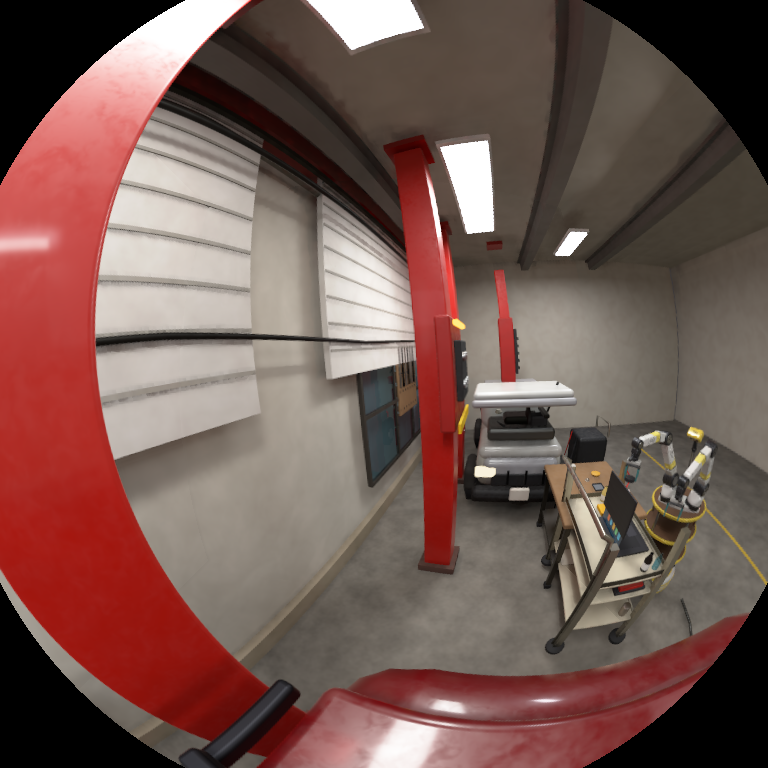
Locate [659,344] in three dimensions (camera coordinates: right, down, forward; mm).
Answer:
(7152, -1025, 3973)

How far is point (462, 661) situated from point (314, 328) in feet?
9.72

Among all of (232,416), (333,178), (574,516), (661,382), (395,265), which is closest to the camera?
(232,416)

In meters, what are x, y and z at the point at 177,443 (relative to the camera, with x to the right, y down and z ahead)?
(-1.077, 0.310, 1.036)

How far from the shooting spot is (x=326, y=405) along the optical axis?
2328 mm

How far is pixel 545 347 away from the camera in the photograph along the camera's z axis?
5.39m

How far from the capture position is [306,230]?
79.44 inches

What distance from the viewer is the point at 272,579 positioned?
1.47m

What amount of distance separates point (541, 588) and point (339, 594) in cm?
187.1

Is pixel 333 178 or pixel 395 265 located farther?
pixel 395 265

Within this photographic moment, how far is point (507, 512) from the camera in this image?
2845 mm

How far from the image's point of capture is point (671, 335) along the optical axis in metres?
3.74

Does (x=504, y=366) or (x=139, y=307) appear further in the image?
(x=504, y=366)

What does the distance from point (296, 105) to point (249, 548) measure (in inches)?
118.07

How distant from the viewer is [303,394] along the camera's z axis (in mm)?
2040

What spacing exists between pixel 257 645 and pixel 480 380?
6.42 metres

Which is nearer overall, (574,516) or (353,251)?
(574,516)

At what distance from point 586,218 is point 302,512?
5497 mm

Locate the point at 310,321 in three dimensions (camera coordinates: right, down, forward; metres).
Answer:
(-0.630, -0.536, 2.132)

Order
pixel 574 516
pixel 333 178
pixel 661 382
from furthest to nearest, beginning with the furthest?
pixel 661 382
pixel 333 178
pixel 574 516

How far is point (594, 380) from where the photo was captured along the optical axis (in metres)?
4.96

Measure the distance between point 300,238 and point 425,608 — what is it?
3392mm

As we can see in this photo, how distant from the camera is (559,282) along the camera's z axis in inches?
196.17
